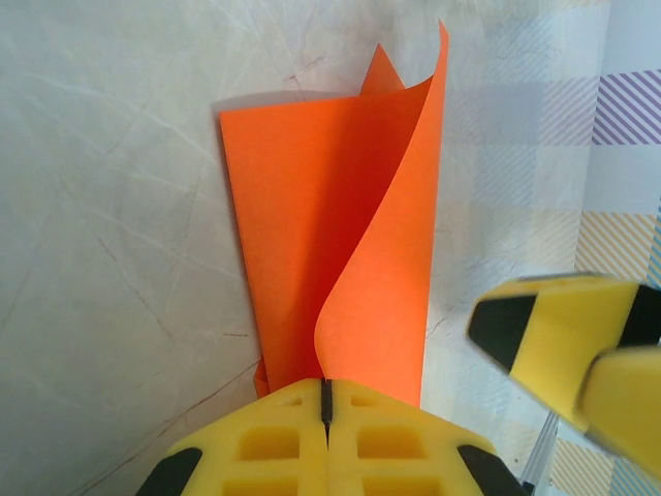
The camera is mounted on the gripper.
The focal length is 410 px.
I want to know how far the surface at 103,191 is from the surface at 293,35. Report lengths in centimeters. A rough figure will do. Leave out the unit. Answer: 5
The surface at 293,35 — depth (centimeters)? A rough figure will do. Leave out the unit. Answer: 9
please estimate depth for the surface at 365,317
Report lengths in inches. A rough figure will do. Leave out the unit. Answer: 4
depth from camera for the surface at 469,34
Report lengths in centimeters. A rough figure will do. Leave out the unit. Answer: 16
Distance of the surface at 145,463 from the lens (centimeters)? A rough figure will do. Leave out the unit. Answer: 7
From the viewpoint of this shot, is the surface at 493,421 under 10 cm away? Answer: No
